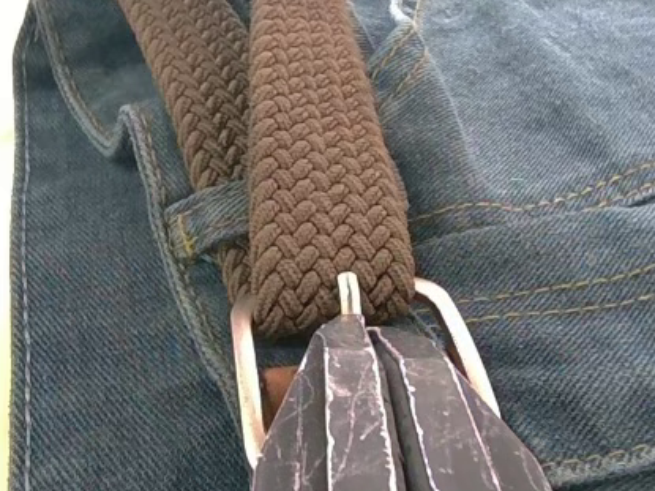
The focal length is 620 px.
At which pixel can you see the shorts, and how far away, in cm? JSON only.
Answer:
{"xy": [583, 180], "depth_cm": 16.0}

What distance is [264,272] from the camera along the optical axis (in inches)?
4.20

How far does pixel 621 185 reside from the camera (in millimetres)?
158

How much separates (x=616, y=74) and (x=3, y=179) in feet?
0.580

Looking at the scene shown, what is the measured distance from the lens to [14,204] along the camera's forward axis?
0.147 meters

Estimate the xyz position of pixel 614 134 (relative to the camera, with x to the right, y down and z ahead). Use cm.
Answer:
(7.8, -3.0, 16.9)

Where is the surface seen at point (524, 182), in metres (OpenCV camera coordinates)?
(0.051, -0.016, 0.160)

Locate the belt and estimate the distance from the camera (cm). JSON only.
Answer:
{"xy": [305, 164], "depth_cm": 11.8}

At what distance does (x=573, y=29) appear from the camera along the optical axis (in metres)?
0.209

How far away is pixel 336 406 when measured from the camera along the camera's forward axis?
0.067 meters

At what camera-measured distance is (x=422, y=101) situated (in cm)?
16.1

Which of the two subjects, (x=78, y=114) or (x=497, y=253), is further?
(x=78, y=114)

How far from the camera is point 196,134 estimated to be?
0.137 meters

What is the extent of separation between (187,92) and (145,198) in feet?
0.089

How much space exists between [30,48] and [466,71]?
0.439 ft

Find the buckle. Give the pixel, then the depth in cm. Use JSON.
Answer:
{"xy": [349, 297], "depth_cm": 10.2}

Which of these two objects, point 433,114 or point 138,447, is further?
point 433,114

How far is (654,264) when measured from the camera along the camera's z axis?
0.131m

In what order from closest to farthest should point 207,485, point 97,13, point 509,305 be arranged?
1. point 207,485
2. point 509,305
3. point 97,13

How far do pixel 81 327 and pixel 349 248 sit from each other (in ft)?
0.194
